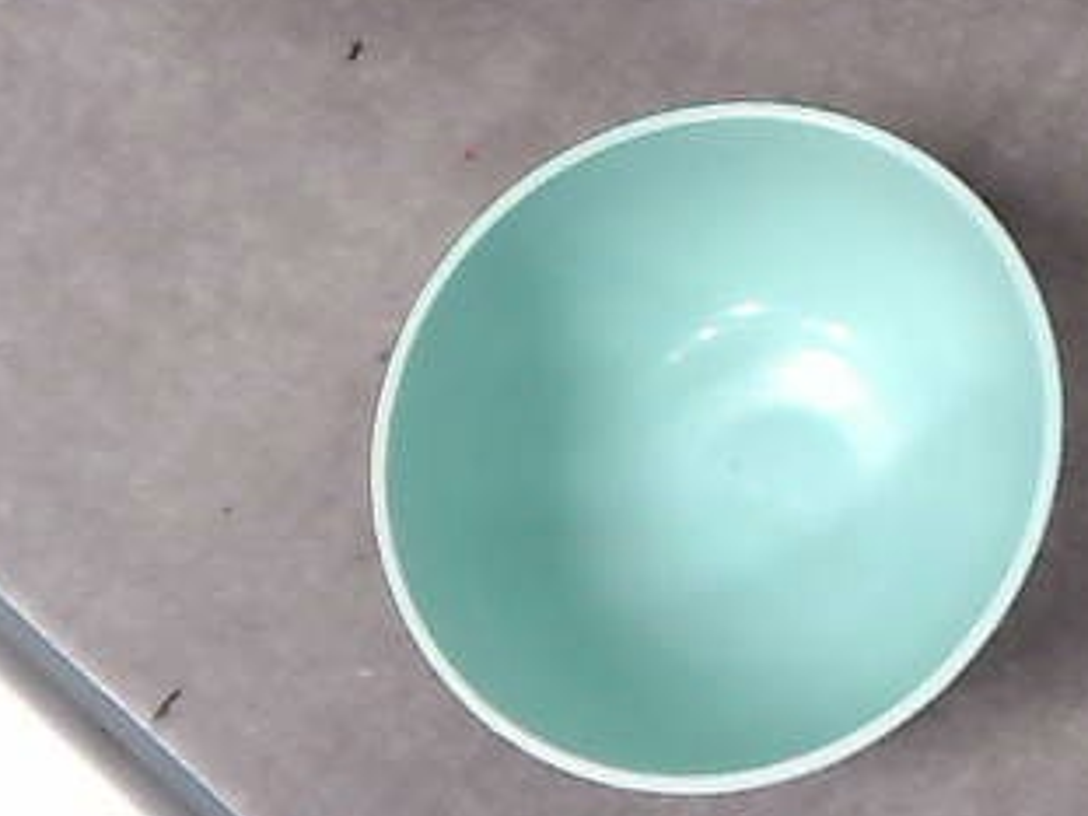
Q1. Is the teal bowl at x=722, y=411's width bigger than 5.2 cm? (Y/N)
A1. Y

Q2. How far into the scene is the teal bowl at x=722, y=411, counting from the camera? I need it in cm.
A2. It's roughly 32.5 cm from the lens.

